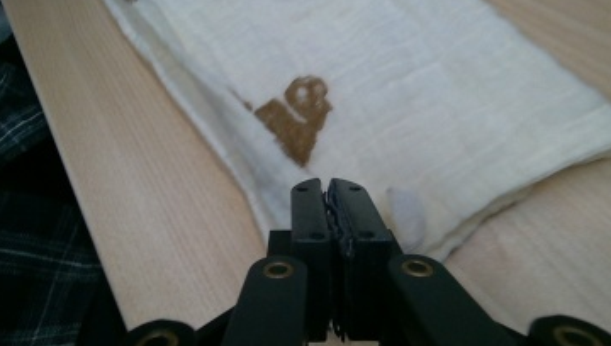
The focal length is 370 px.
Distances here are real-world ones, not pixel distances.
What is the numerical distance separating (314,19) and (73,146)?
131mm

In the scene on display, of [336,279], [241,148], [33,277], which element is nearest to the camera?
[336,279]

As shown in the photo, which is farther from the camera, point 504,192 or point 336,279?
point 504,192

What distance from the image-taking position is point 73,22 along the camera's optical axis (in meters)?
0.212

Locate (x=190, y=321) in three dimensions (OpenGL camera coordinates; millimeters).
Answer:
(-40, -51, -125)

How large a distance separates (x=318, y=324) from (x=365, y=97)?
4.25 inches

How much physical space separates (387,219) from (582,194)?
0.219 ft

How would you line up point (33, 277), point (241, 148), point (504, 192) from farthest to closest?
point (33, 277) > point (241, 148) > point (504, 192)

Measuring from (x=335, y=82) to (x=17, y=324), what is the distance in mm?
219

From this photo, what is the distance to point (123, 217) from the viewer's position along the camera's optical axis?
5.78 inches

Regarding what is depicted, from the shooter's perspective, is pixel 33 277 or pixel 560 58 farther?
pixel 33 277

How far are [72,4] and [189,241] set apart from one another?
0.181 metres

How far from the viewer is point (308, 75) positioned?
16.8 cm

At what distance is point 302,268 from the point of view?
6.9 centimetres

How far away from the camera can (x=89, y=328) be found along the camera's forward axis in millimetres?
204

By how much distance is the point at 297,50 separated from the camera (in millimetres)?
177

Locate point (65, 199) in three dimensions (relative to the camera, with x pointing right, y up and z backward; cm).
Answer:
(-15.4, -1.7, -23.0)

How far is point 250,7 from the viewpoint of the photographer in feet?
0.641

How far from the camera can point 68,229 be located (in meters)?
0.226

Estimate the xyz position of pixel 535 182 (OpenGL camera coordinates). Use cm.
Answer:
(8.0, -0.3, -13.0)

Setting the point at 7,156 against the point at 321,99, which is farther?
the point at 7,156

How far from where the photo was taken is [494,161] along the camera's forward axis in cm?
13.8

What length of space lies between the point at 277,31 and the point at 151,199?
0.331 ft
